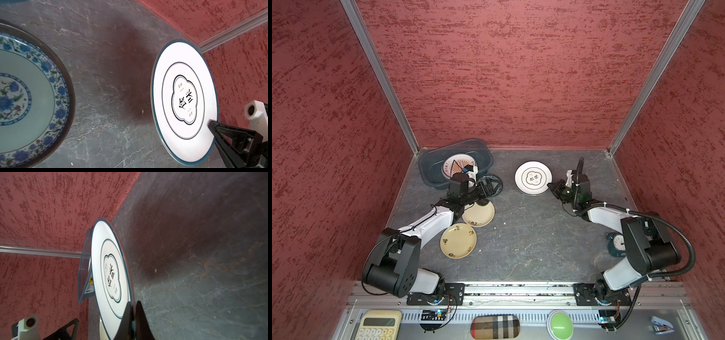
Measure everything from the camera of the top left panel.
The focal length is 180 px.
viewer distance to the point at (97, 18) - 34.8 centimetres
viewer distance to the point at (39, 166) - 20.0 centimetres
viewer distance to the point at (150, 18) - 50.7 centimetres
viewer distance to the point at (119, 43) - 37.2 centimetres
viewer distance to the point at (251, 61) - 69.3 centimetres
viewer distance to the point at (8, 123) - 19.1 centimetres
